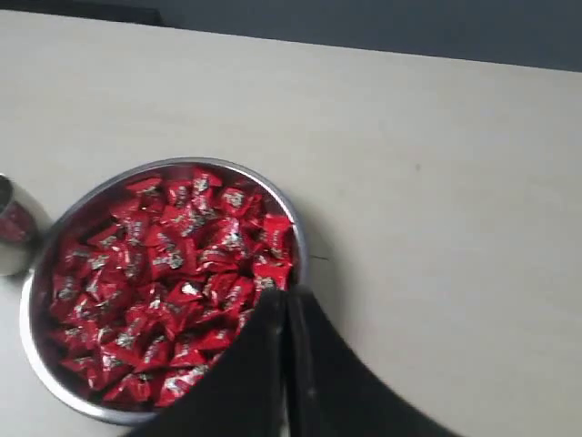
Horizontal and vertical move so the jaws point at the bowl seen at x=57, y=380? Reply in plain English.
Answer:
To point right at the bowl seen at x=57, y=380, I need to shift 0.160 meters left and 0.156 meters down.
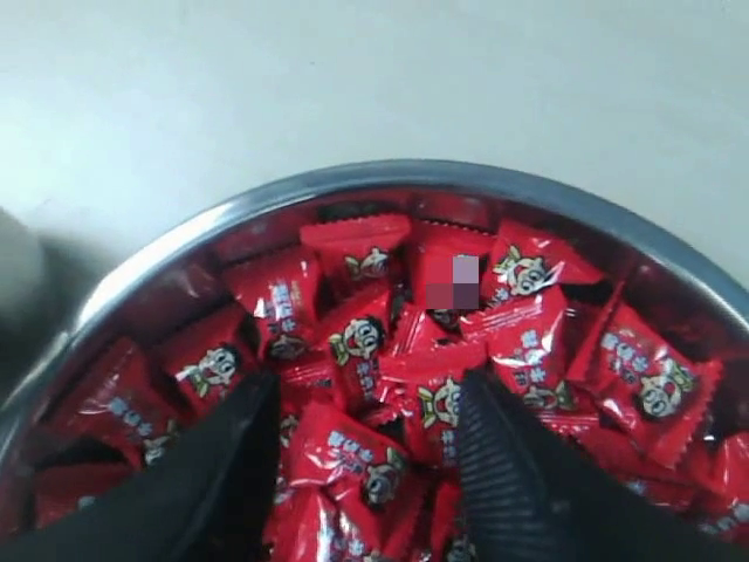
Horizontal and vertical move so the jaws point at the bowl seen at x=167, y=283? Reply in plain English.
Answer:
To point right at the bowl seen at x=167, y=283, I need to shift 0.056 meters left and 0.009 meters up.
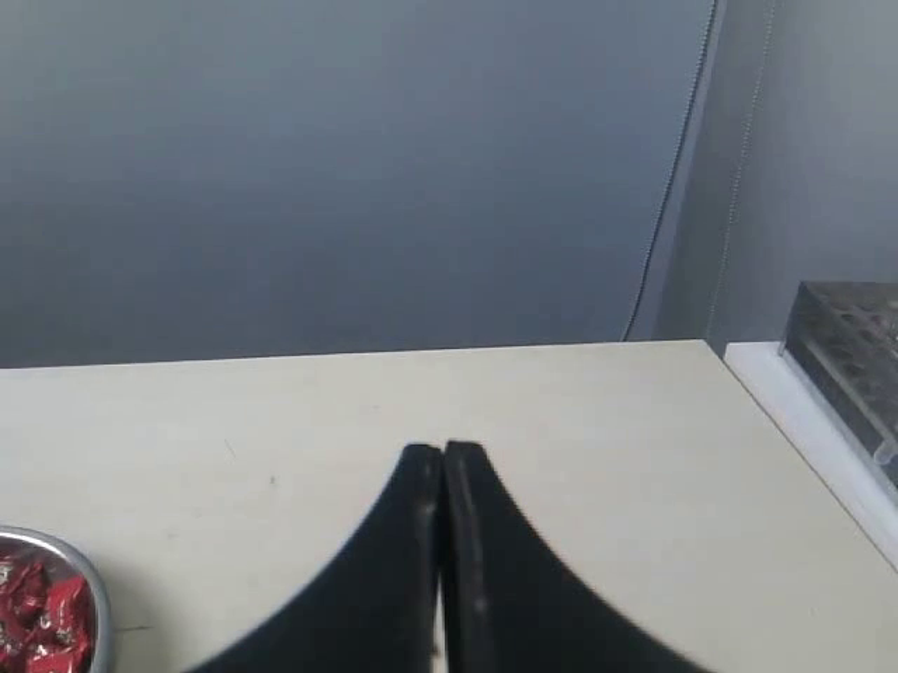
Horizontal and vertical move so the jaws point at the bowl seen at x=63, y=561? Reply in plain English.
Answer:
To point right at the bowl seen at x=63, y=561, I need to shift 0.237 meters left and 0.230 meters down.
